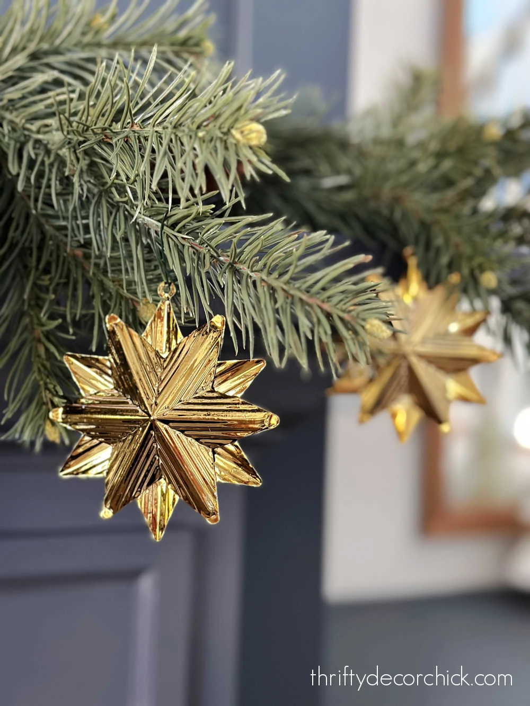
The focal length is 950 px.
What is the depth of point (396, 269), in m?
0.492
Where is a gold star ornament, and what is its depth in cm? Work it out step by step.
Position in the image: (162, 418)
Edges: (160, 286), (160, 536)
Size in the image = 536 − 286 = 250 px
True size ≈ 9.5 cm
Depth = focal length × true size / size in the image = 950 × 9.5 / 250 = 36.1 cm
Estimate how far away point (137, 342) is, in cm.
35.8
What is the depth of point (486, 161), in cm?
49.6
